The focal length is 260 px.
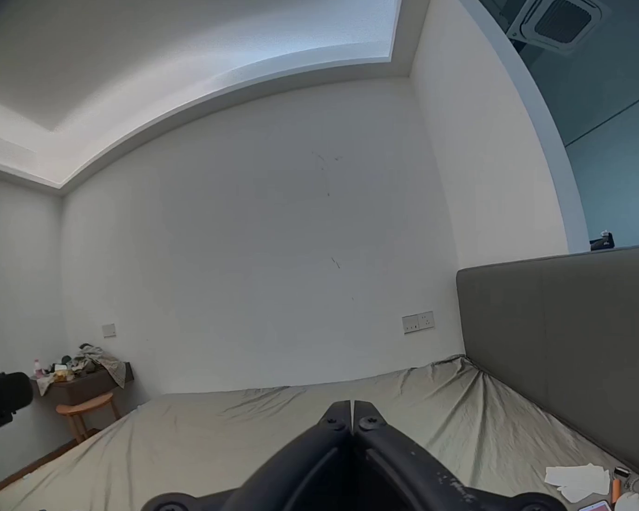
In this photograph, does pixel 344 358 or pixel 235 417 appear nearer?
pixel 235 417

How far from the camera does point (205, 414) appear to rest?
1.101 metres

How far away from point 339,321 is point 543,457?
1139mm

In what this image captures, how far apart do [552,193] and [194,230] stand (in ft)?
5.821

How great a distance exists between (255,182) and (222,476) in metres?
1.468

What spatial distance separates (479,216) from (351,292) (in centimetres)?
76.1

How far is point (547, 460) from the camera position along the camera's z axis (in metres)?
0.331

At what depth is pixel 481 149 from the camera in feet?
2.983

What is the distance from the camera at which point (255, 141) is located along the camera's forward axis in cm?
159.0

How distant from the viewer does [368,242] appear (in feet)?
4.647

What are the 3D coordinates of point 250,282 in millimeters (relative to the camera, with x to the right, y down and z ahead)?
(-400, 149, 1482)

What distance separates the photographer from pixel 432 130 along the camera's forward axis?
1.383m

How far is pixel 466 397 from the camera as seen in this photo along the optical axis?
0.809 metres

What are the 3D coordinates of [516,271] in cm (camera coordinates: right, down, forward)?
(64.4, 3.5, 70.5)

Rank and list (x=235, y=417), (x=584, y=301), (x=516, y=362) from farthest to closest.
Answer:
(x=235, y=417), (x=516, y=362), (x=584, y=301)

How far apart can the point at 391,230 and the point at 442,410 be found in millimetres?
950

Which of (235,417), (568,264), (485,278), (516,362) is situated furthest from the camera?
(235,417)

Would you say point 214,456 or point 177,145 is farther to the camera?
point 177,145

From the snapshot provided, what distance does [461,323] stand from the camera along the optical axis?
49.13 inches

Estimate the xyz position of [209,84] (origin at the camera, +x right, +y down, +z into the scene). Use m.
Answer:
(-0.832, -1.252, 1.592)

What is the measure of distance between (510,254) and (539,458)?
2.404ft

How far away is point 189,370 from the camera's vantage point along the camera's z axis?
148.0 centimetres

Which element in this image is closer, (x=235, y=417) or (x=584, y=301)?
(x=584, y=301)
